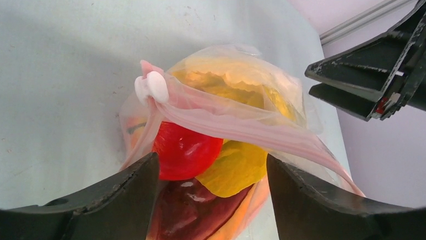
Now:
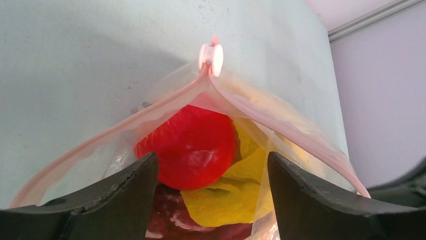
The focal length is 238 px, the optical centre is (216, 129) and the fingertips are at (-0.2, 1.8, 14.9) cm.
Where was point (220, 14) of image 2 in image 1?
[206, 21]
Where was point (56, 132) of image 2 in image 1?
[41, 136]
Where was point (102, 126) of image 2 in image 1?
[87, 129]
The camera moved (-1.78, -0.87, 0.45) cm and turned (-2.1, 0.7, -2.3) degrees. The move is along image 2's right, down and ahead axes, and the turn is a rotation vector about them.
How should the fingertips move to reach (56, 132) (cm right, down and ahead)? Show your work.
In image 1: (41, 136)
Lens distortion: small
Without the rotation = (41, 136) rotated by (2.1, -0.7, 2.3) degrees = (36, 120)
Parallax in x = 36 - 56 = -20 px
Pixels from centre = 36 - 216 = -180 px
Depth = (focal length * move right - pixels from centre * move ahead) / parallax = (238 * (-1.78) - (-180) * 0.45) / (-20) = (-423.64 - (-81)) / (-20) = -342.64 / (-20) = 17.1 cm
Right of the camera: about -11.7 cm
Down from the camera: about 0.2 cm
Offset = (right, down, depth) - fingertips = (-11.7, 0.2, 17.1) - (-0.2, 1.8, 14.9) = (-11.5, -1.6, 2.2) cm
Would closing now pinch that exact spot? no
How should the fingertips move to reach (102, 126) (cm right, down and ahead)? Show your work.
In image 1: (87, 129)
Lens distortion: small
Without the rotation = (87, 129) rotated by (2.1, -0.7, 2.3) degrees = (83, 115)
Parallax in x = 83 - 102 = -19 px
Pixels from centre = 83 - 216 = -133 px
Depth = (focal length * move right - pixels from centre * move ahead) / parallax = (238 * (-1.78) - (-133) * 0.45) / (-19) = (-423.64 - (-59.85)) / (-19) = -363.79 / (-19) = 19.1 cm
Right of the camera = (x - centre x) * depth / focal length = (102 - 216) * 19.1 / 238 = -9.1 cm
Down from the camera = (y - centre y) * depth / focal length = (126 - 129) * 19.1 / 238 = -0.2 cm
Offset = (right, down, depth) - fingertips = (-9.1, -0.2, 19.1) - (-0.2, 1.8, 14.9) = (-8.9, -2.0, 4.2) cm
Would closing now pinch that exact spot? no
